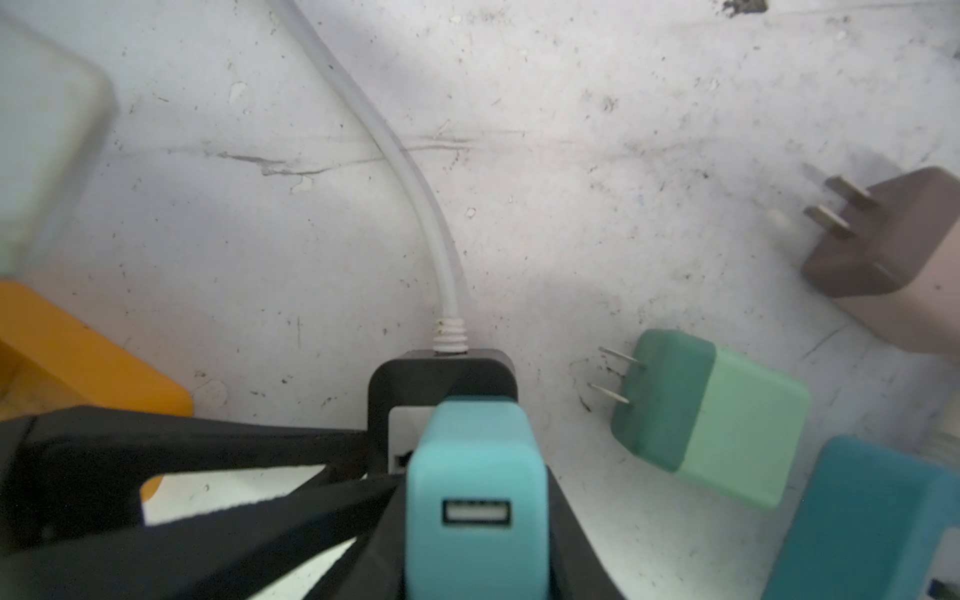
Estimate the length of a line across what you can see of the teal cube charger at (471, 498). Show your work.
True span ≈ 2.5 cm
Edge pixels: (406, 498), (547, 498)
Apparent span = 547 - 406 = 141 px
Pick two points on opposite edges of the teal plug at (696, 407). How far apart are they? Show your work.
True span ≈ 3.9 cm
Edge pixels: (672, 472), (720, 347)
Apparent span = sqrt((720 - 672)^2 + (472 - 347)^2) = 134 px
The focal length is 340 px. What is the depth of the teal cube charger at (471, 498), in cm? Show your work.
Depth = focal length * true span / apparent span = 340 * 2.5 / 141 = 6.0 cm
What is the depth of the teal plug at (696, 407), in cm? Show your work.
Depth = focal length * true span / apparent span = 340 * 3.9 / 134 = 9.9 cm
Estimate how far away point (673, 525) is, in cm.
12.7
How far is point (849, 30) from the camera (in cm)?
13.8
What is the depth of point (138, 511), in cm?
8.2
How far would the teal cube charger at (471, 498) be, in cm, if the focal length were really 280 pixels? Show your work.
Depth = focal length * true span / apparent span = 280 * 2.5 / 141 = 5.0 cm
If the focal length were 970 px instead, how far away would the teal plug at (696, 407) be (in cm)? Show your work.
Depth = focal length * true span / apparent span = 970 * 3.9 / 134 = 28.2 cm
